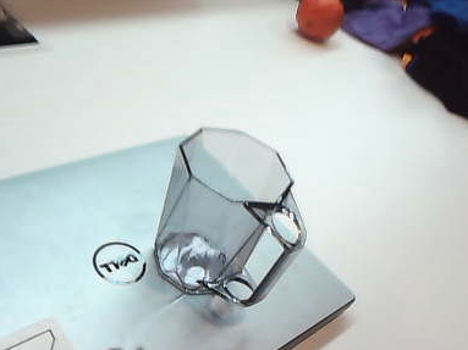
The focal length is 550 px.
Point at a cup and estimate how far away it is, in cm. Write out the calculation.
Pixel: (237, 172)
Opposite edges: (217, 294), (253, 138)
Apparent size = √((253 − 217)² + (294 − 138)²) = 160 px
Actual size ≈ 11.5 cm
Depth = focal length × actual size ÷ apparent size = 550 × 11.5 ÷ 160 = 39.5 cm
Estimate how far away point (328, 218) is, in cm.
55.9
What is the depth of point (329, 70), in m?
0.856
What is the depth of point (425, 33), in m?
0.949
